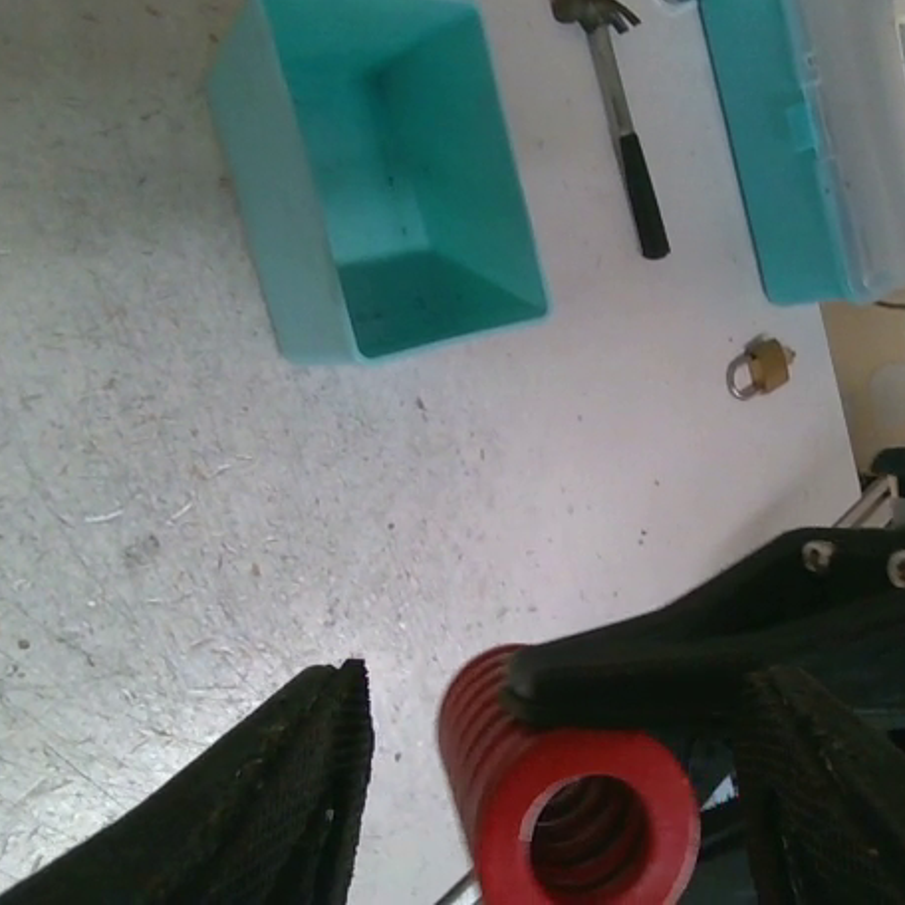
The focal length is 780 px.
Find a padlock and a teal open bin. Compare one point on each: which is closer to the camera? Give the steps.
Padlock: pixel (765, 368), depth ≈ 59.7 cm
Teal open bin: pixel (389, 173), depth ≈ 38.2 cm
Compare the depths: 38.2 < 59.7
Answer: teal open bin
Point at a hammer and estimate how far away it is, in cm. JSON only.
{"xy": [624, 120], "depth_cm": 49.8}
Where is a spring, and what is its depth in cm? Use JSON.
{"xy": [566, 808], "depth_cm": 10.8}
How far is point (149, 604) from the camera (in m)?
0.299
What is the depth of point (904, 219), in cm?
54.1
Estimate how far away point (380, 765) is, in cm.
36.3
